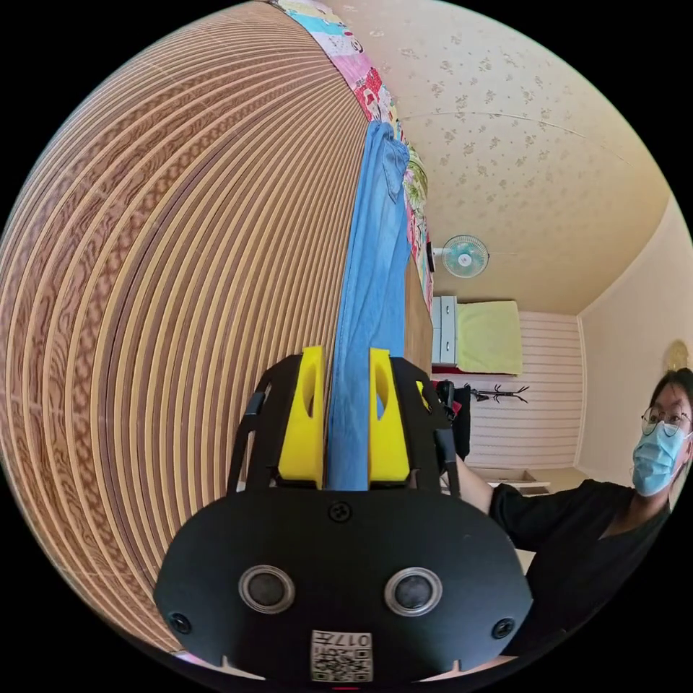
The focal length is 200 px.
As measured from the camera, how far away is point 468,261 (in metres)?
1.162

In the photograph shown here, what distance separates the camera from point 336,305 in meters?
0.209

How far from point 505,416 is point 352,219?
279.0cm

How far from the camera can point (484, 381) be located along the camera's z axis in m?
2.136

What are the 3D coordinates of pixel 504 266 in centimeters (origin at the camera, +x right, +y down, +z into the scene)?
(142.4, -80.9, 144.3)

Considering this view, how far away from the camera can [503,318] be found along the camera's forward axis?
196.8cm

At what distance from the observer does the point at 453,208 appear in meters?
1.038

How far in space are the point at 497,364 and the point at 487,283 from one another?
89.7 cm

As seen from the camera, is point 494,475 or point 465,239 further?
point 494,475

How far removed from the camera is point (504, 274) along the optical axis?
1554 millimetres

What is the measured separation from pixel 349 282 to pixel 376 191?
214mm

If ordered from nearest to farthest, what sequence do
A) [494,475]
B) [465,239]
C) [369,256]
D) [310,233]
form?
1. [310,233]
2. [369,256]
3. [465,239]
4. [494,475]

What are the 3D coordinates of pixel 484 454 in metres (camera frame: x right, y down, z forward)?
(1.712, 1.263, 2.047)

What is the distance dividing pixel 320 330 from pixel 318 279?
4.7 centimetres

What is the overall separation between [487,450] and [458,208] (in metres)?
2.595

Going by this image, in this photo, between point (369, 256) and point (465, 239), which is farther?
point (465, 239)

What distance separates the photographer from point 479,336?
2056mm

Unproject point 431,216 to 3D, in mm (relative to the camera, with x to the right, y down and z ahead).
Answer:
(565, -948, 1146)

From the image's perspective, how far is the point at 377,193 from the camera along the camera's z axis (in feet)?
0.953

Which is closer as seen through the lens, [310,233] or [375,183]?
[310,233]

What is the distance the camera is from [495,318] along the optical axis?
79.00 inches

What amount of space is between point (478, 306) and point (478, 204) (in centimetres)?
143.1

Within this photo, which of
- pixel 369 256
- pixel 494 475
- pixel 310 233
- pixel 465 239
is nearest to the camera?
pixel 310 233
